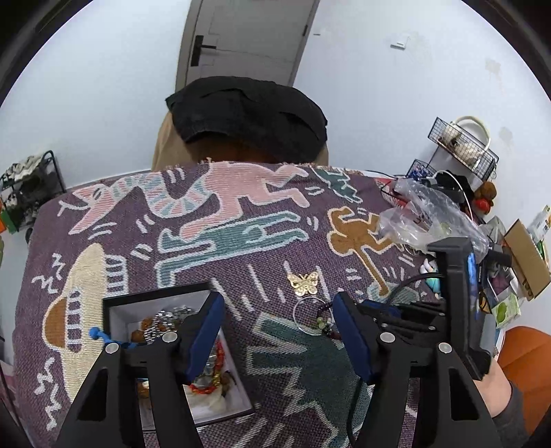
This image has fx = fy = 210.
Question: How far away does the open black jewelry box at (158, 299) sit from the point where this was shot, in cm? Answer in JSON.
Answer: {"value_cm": 16.0}

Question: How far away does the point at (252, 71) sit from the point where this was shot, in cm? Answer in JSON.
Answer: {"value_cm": 116.0}

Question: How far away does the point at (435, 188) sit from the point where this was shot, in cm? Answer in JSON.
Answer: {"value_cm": 39.3}

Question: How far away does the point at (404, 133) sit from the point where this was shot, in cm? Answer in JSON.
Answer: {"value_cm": 75.0}

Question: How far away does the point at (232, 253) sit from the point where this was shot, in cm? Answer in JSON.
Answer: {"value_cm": 27.0}

